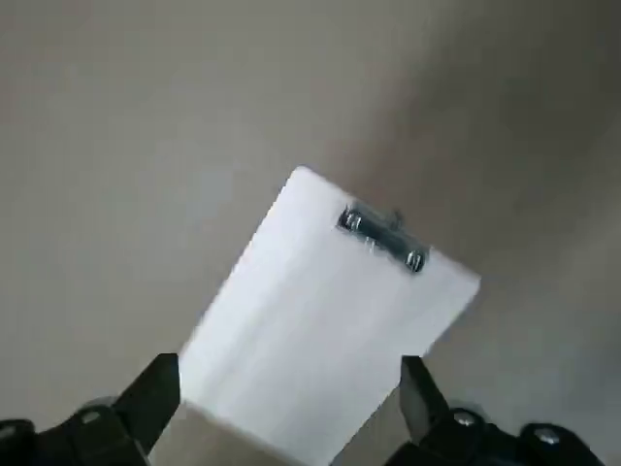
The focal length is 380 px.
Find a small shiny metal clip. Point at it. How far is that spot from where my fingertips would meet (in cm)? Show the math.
Where the fingertips would meet: at (292, 360), depth ≈ 15.6 cm
Small shiny metal clip: at (359, 220), depth ≈ 37.3 cm
Forward = object depth - fingertip depth = 37.3 - 15.6 = 21.7 cm
Right of the fingertips ≈ 5.5 cm
Down from the fingertips ≈ -6.8 cm
Total distance = sqrt(forward^2 + right^2 + down^2) = sqrt(21.7^2 + 5.5^2 + (-6.8)^2) = 23.4 cm
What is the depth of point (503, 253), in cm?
37.5
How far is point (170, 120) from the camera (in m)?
0.355
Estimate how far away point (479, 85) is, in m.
0.335
